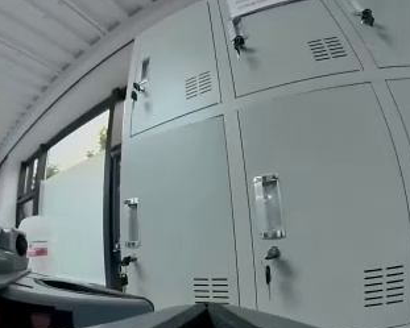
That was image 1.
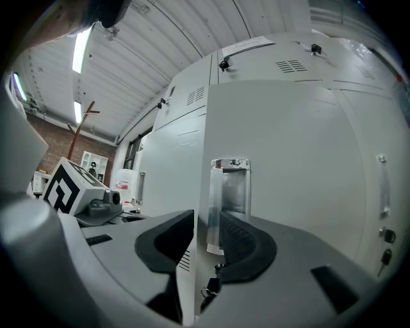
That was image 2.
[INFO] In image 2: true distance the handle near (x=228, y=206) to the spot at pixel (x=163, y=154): 22.7 centimeters.
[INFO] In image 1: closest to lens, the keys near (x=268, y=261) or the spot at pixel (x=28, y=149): The keys near (x=268, y=261).
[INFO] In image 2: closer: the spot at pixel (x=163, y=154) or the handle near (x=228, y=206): The handle near (x=228, y=206).
